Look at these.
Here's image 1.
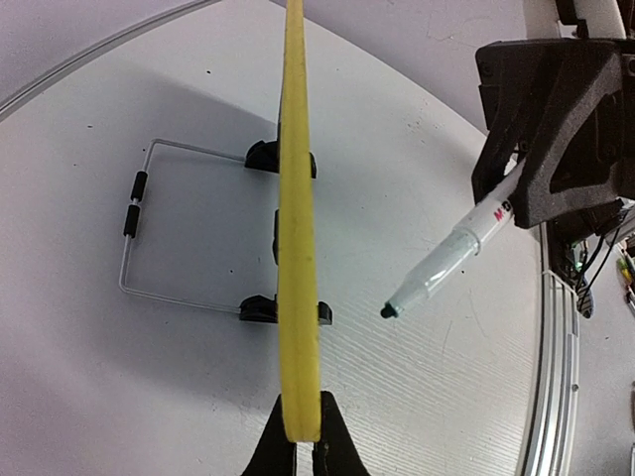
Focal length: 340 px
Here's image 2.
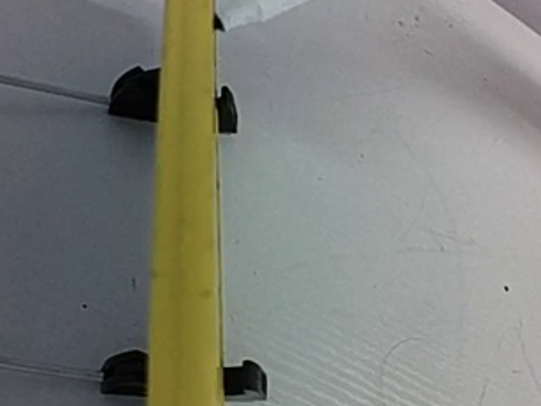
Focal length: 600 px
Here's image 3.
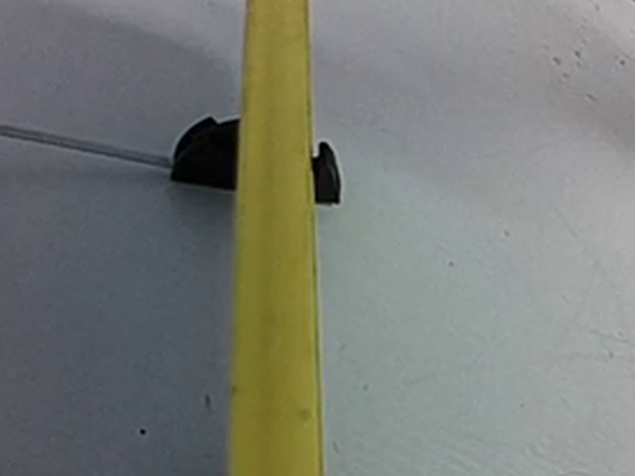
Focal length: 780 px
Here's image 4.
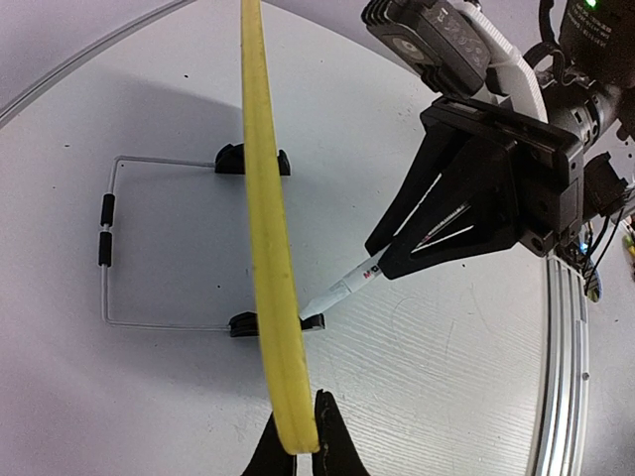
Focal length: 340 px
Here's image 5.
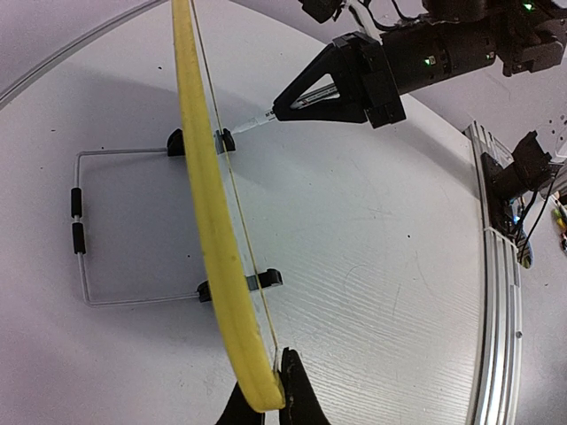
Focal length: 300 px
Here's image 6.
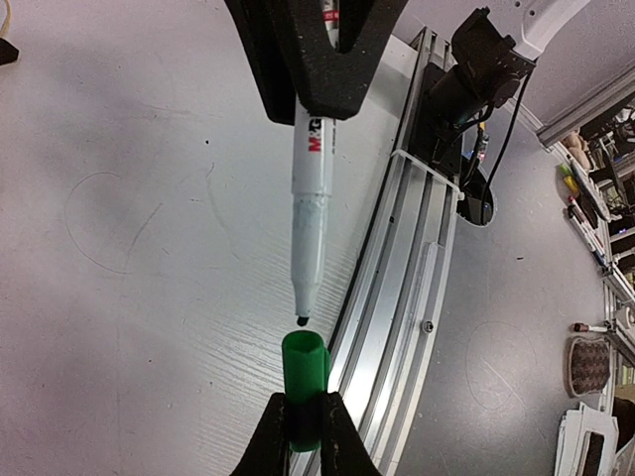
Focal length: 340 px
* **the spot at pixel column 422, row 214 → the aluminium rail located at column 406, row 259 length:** 6 cm
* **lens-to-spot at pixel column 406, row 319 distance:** 28 cm
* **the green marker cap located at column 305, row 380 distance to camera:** 8 cm
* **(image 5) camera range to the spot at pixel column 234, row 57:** 43 cm
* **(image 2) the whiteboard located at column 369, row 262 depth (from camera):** 34 cm
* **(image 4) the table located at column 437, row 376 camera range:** 28 cm
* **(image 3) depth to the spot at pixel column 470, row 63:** 46 cm
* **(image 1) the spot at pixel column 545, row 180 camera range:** 8 cm
